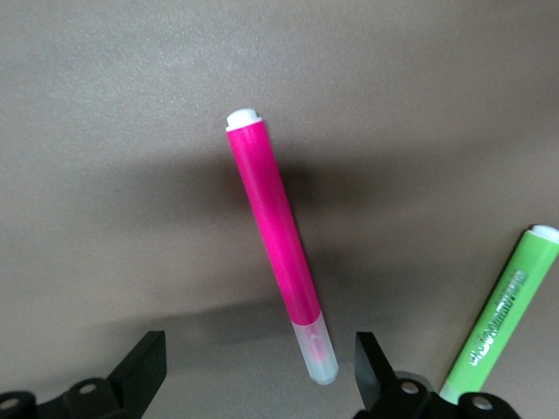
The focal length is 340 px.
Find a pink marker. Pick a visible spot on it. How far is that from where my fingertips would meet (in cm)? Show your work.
Where the fingertips would meet: pixel (261, 341), depth: about 16.4 cm
Pink marker: pixel (247, 134), depth: about 13.7 cm
Forward = object depth - fingertip depth = 13.7 - 16.4 = -2.7 cm
Right of the fingertips: about -0.4 cm
Down from the fingertips: about -9.4 cm
Total distance = sqrt(forward^2 + right^2 + down^2) = sqrt((-2.7)^2 + (-0.4)^2 + (-9.4)^2) = 9.8 cm
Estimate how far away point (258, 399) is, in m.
0.183
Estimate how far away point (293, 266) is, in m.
0.153
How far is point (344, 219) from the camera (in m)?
0.160
